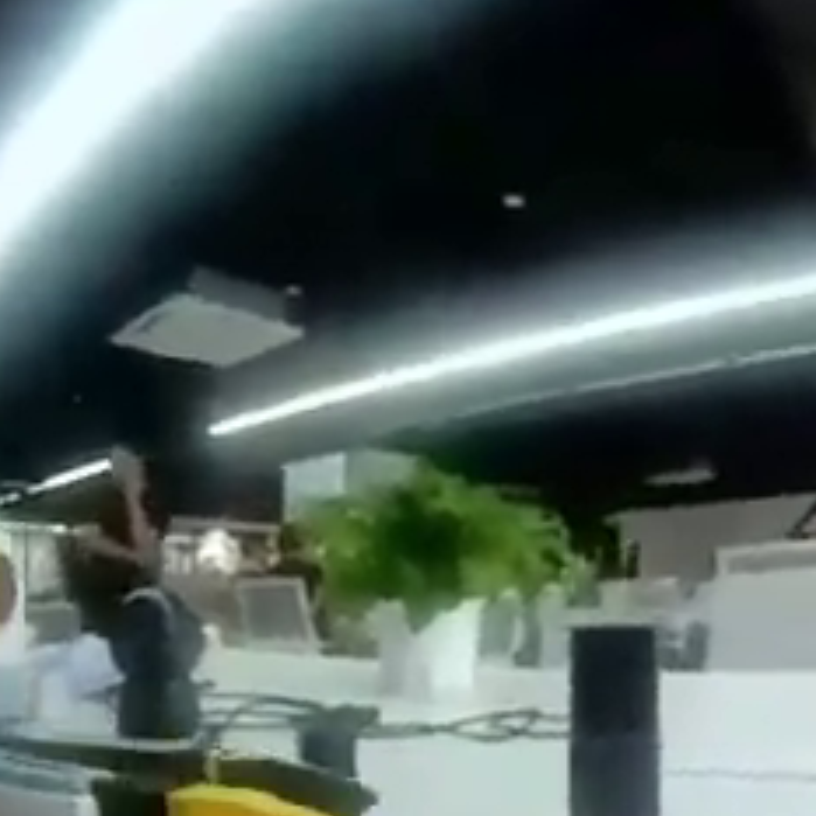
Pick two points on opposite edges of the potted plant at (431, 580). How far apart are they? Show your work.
Actual span ≈ 29.8 cm
Edges: (357, 617), (555, 519)
Apparent span = sqrt((555 - 357)^2 + (617 - 519)^2) = 221 px
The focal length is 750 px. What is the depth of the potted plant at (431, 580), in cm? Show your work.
Distance from the camera = focal length * actual span / apparent span = 750 * 29.8 / 221 = 101.1 cm
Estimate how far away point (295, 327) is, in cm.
405.9
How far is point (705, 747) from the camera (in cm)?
58.3
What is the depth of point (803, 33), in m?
2.054
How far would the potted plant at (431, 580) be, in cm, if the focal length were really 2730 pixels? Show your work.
Distance from the camera = focal length * actual span / apparent span = 2730 * 29.8 / 221 = 368.1 cm
